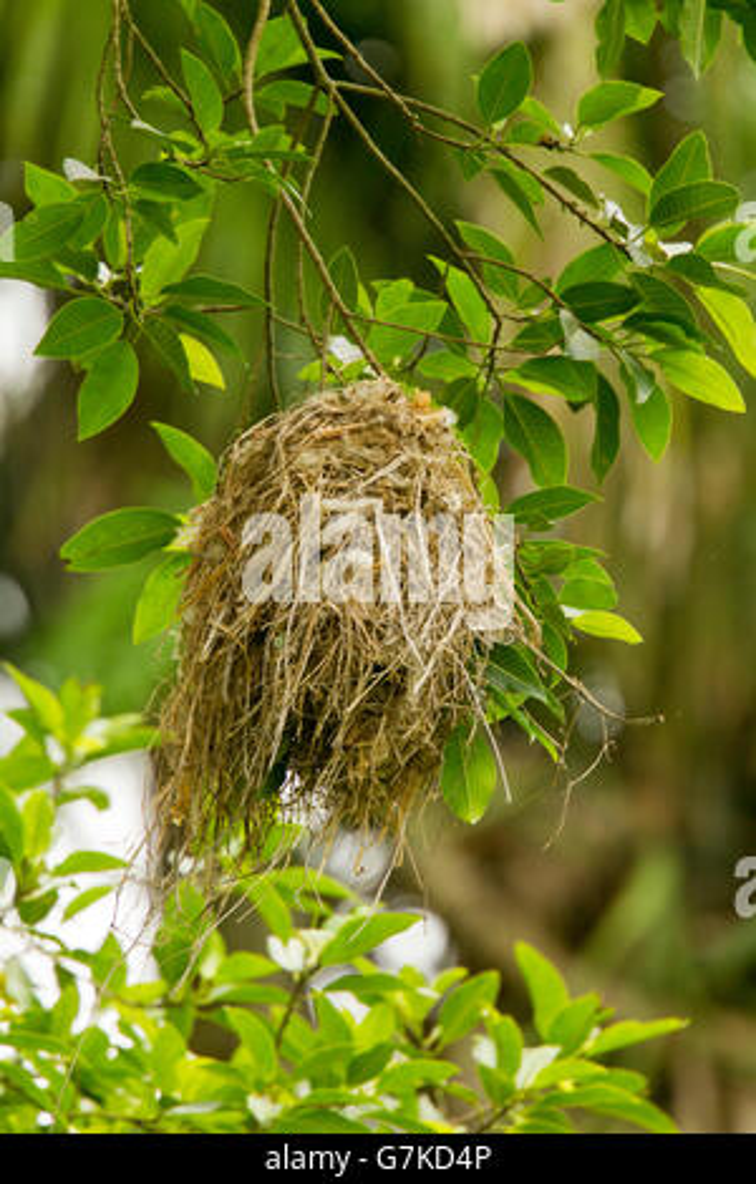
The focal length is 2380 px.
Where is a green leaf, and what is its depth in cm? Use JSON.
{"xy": [119, 537], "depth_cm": 133.4}
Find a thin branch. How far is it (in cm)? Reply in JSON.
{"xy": [492, 147], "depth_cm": 133.9}
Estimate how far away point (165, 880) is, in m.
1.229
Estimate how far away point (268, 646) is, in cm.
119.4
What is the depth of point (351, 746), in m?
1.207
